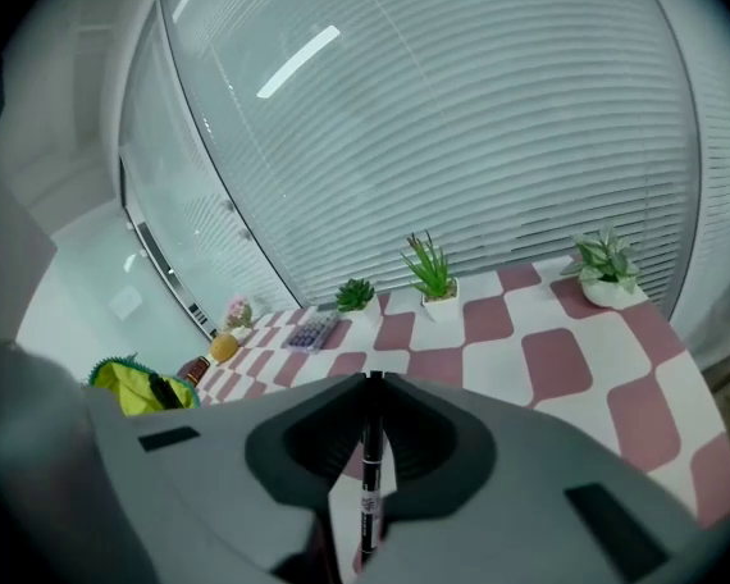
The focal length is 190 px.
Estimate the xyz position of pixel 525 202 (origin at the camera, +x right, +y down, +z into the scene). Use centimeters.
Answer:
(27.0, -14.9, 24.6)

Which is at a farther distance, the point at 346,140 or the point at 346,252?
the point at 346,252

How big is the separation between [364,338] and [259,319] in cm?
55.7

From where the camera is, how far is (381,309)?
15.19 inches

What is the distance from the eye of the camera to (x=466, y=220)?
0.31 metres

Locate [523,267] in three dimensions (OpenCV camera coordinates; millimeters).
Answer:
(271, -41, 270)

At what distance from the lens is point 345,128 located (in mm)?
285

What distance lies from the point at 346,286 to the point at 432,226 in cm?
19.8

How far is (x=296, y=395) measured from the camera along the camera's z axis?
0.08 m

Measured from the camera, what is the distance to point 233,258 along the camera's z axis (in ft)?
2.10

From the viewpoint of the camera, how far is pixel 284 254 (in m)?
0.54

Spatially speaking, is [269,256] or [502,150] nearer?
[502,150]

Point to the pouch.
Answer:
(141,388)

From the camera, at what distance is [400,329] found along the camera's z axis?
0.31m

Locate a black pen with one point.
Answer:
[370,478]

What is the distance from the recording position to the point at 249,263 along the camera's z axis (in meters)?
0.62

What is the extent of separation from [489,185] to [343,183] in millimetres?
270

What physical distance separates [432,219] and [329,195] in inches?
8.55

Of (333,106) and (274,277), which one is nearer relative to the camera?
(333,106)
